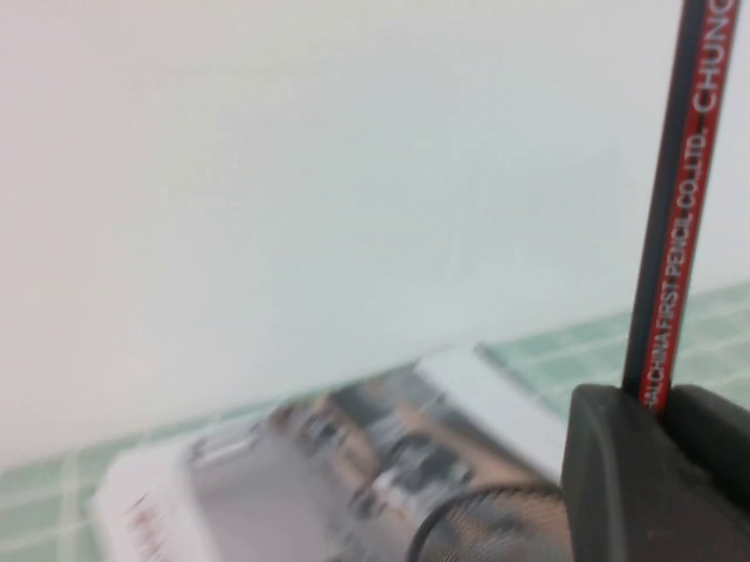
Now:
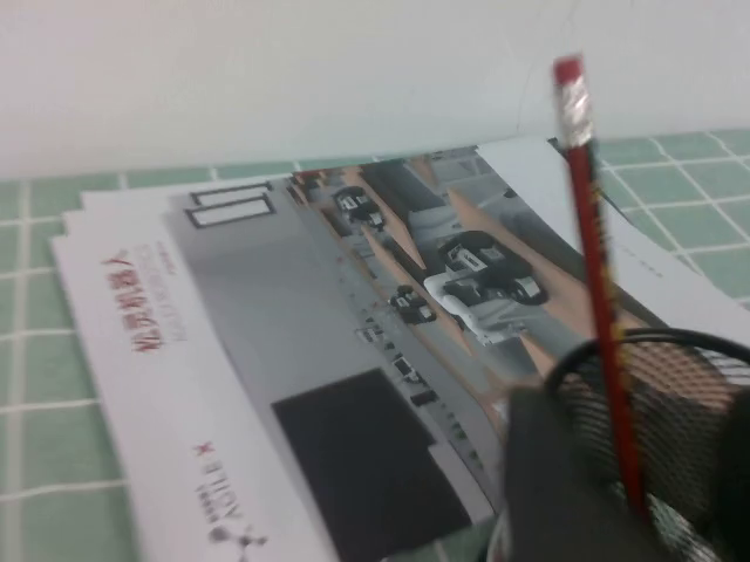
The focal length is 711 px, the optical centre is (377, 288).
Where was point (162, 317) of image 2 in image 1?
[174, 544]
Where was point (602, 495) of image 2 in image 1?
on the gripper
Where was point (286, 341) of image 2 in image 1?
[270, 547]
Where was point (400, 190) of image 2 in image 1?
[357, 408]
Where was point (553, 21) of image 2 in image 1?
[449, 265]
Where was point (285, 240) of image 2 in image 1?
[267, 465]
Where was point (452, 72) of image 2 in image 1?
[382, 313]
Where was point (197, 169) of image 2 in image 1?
[197, 420]
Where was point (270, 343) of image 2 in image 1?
[257, 551]
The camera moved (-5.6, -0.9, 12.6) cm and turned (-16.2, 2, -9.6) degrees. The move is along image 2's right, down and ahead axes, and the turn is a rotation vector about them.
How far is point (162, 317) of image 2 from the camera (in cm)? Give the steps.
In image 1: (174, 544)
Lens distortion: small
Without the rotation = (174, 544) rotated by (16.2, -2, 9.6) degrees = (136, 298)
Parallax in x = 136 - 162 = -26 px
Pixels from centre = 136 - 377 = -241 px
Depth = (focal length * move right - pixels from centre * move ahead) / parallax = (711 * (-5.6) - (-241) * 12.6) / (-26) = (-3981.6 - (-3036.6)) / (-26) = -945 / (-26) = 36.3 cm
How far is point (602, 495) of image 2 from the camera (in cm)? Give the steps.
In image 1: it moves with the camera, so can't triangulate
Estimated depth ≈ 7.8 cm
